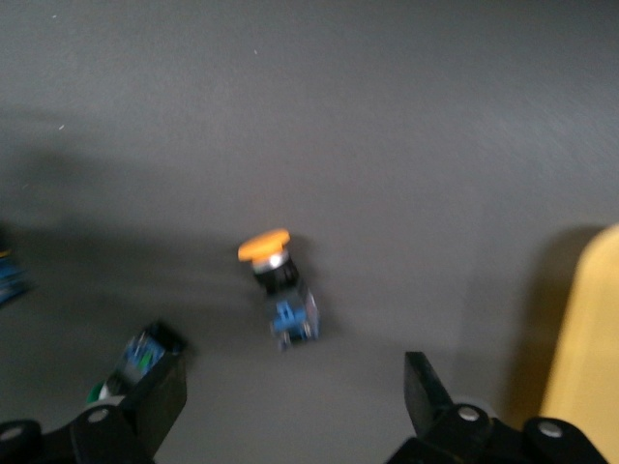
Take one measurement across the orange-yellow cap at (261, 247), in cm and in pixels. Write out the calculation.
Physical size ≈ 4.1 cm
Edge pixels: (239, 258), (288, 234)
Size in the image = √((288 − 239)² + (258 − 234)²) = 55 px
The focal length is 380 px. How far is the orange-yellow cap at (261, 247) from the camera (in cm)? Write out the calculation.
Depth = focal length × physical size ÷ size in the image = 380 × 4.1 ÷ 55 = 28.3 cm
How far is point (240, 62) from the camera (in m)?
0.273
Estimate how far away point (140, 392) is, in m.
0.119
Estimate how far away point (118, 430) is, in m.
0.098
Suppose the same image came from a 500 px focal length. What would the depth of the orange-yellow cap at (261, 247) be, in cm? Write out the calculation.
Depth = focal length × physical size ÷ size in the image = 500 × 4.1 ÷ 55 = 37.3 cm
